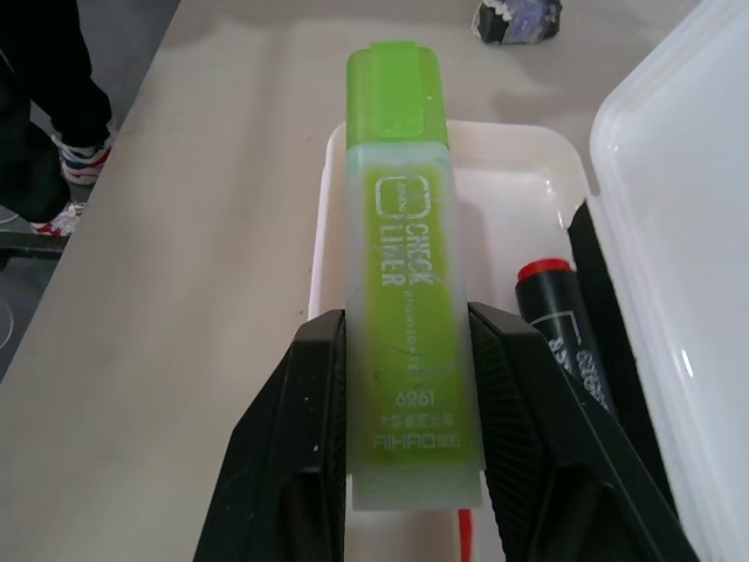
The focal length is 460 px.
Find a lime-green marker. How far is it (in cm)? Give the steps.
Location: (400, 235)
Edge pixels: (349, 276), (461, 275)
Size in pixels = √((461 - 349)² + (276 - 275)²) = 112 px
Actual size ≈ 2.3 cm
Depth = focal length × actual size / size in pixels = 460 × 2.3 / 112 = 9.4 cm
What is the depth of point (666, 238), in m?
0.134
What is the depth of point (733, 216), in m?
0.117
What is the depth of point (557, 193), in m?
0.170
